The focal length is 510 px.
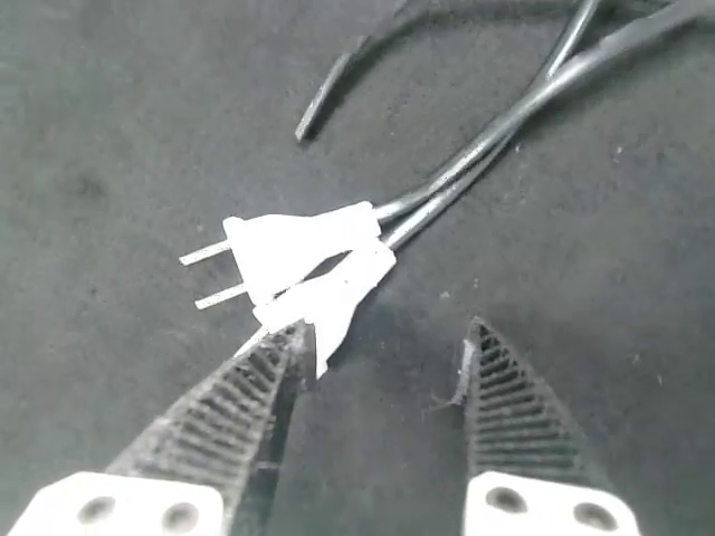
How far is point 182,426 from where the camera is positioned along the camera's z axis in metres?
0.089

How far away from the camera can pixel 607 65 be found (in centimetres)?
13.0

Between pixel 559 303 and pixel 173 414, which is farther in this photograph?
pixel 559 303

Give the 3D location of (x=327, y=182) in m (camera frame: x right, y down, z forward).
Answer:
(-0.006, -0.022, 0.140)

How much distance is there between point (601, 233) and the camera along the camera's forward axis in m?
0.133

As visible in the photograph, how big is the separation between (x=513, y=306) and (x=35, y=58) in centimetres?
15.3

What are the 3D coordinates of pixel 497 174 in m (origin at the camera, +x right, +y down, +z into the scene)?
(0.039, -0.023, 0.134)

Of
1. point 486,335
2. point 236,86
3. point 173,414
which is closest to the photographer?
point 173,414

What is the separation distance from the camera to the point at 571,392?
0.137 m

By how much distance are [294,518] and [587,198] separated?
0.399 ft

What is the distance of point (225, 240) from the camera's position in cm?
14.5

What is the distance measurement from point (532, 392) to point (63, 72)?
150 millimetres

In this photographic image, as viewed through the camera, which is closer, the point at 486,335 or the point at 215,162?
the point at 486,335

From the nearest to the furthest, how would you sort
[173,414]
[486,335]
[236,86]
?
[173,414]
[486,335]
[236,86]

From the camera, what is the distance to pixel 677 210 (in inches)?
5.14

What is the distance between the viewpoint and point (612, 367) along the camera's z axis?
0.135 metres

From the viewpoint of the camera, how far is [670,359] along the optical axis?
0.438 feet

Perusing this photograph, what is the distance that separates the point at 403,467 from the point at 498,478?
0.240ft

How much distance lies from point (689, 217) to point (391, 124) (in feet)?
0.263

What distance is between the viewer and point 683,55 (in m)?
0.127

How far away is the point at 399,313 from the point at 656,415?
7.3 centimetres

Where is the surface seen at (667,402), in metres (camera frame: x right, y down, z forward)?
(0.084, 0.038, 0.135)

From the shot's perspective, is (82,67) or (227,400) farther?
(82,67)
